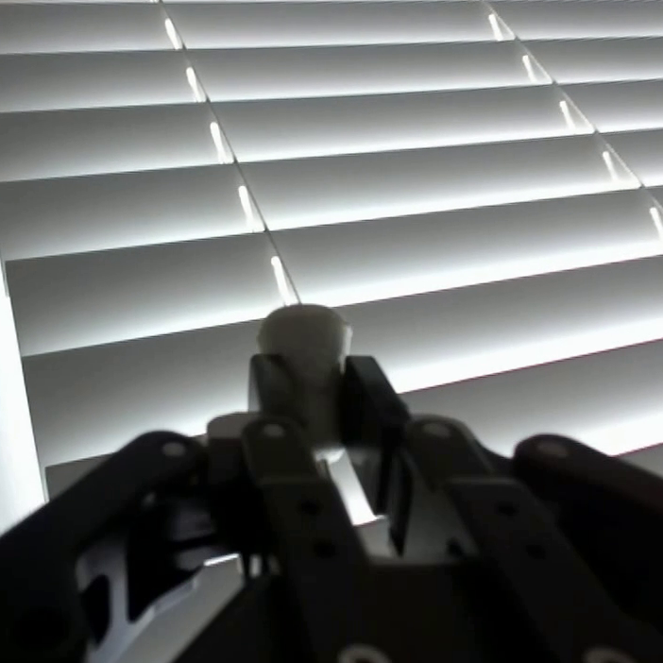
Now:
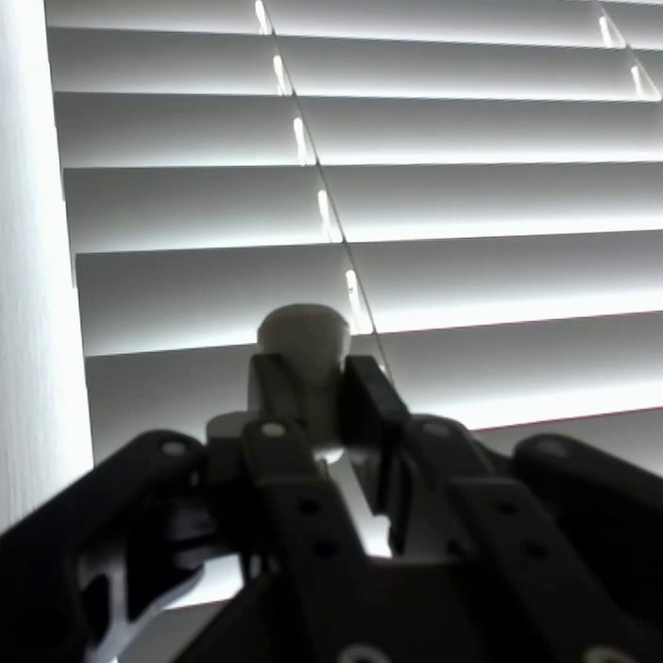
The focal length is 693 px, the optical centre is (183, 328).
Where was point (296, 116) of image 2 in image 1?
[211, 121]
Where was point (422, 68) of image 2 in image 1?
[329, 69]
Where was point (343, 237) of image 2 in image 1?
[265, 226]
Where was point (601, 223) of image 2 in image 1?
[509, 195]
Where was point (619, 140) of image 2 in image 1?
[518, 120]
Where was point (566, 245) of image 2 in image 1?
[478, 217]
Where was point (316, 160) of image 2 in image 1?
[234, 158]
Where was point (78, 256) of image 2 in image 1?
[8, 264]
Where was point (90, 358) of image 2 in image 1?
[26, 359]
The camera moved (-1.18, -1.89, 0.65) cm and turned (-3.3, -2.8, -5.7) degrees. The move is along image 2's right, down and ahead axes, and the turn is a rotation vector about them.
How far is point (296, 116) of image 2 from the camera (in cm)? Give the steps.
In image 1: (211, 121)
Lens distortion: small
Corrected for the turn = (211, 121) rotated by (3.3, 2.8, 5.7) degrees = (269, 81)
Shift in y = 81 - 116 = -35 px
Pixels from centre = 81 - 328 = -247 px
Depth = (focal length × move down - pixels from centre × move ahead) / shift = (693 × (-1.89) - (-247) × 0.65) / (-35) = (-1309.77 - (-160.55)) / (-35) = -1149.22 / (-35) = 32.8 cm
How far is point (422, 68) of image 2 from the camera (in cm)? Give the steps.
In image 1: (329, 69)
Lens distortion: small
Corrected for the turn = (329, 69) rotated by (3.3, 2.8, 5.7) degrees = (397, 37)
Shift in y = 37 - 68 = -31 px
Pixels from centre = 37 - 328 = -291 px
Depth = (focal length × move down - pixels from centre × move ahead) / shift = (693 × (-1.89) - (-291) × 0.65) / (-31) = (-1309.77 - (-189.15)) / (-31) = -1120.62 / (-31) = 36.1 cm
